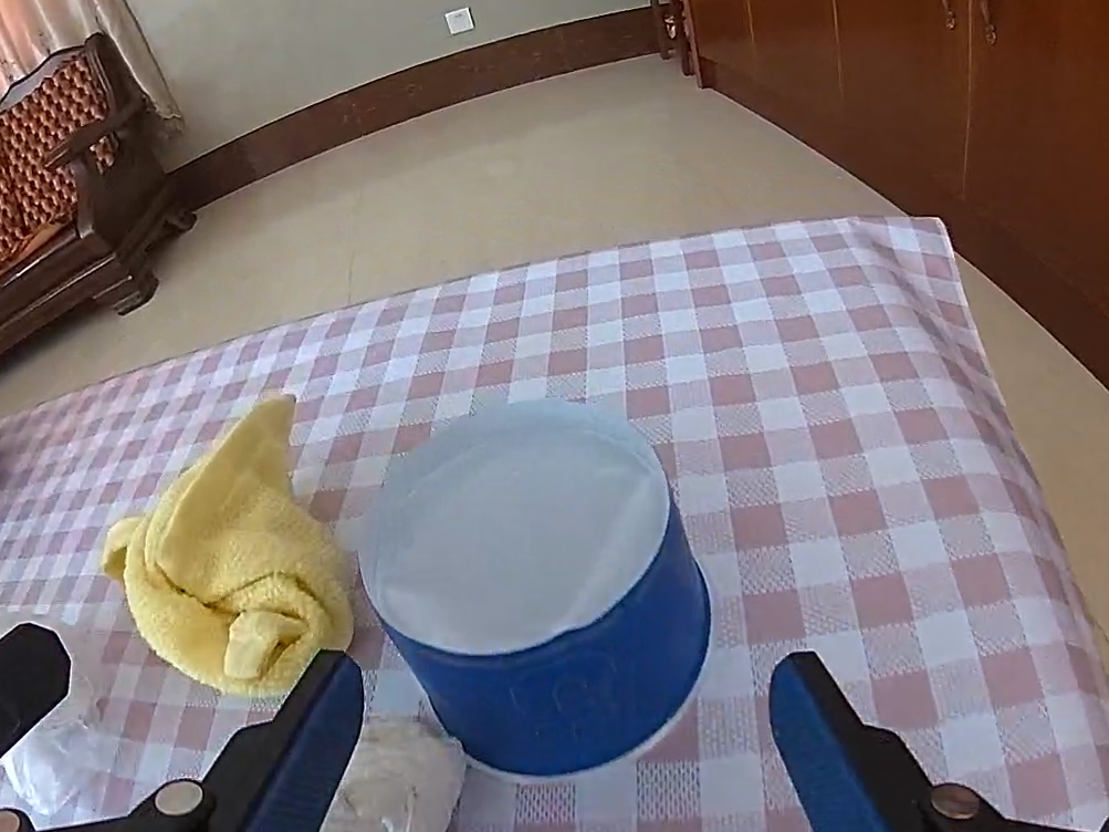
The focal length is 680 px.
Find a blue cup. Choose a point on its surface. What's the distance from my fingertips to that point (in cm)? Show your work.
Where the fingertips would meet: pixel (568, 667), depth ≈ 12.9 cm
Blue cup: pixel (529, 569), depth ≈ 13.1 cm
Ahead = object depth - fingertip depth = 13.1 - 12.9 = 0.2 cm
Right of the fingertips ≈ -0.8 cm
Down from the fingertips ≈ -1.9 cm
Straight-line distance = √(ahead² + right² + down²) = √(0.2² + (-0.8)² + (-1.9)²) = 2.1 cm
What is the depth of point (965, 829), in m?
0.064
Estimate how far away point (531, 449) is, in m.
0.152
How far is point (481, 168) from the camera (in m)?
1.650
